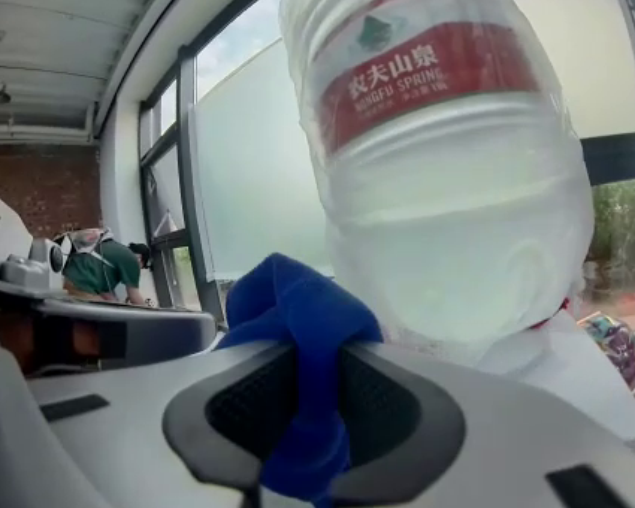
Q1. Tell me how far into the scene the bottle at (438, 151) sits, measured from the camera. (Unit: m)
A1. Approximately 0.116 meters

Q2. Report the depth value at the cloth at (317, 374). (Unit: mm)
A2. Approximately 99 millimeters

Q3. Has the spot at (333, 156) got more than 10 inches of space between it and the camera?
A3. No

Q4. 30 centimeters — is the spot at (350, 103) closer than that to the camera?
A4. Yes

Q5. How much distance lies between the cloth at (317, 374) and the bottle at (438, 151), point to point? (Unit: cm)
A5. Approximately 13.7 centimeters

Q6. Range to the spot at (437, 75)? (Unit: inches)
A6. Approximately 4.0 inches

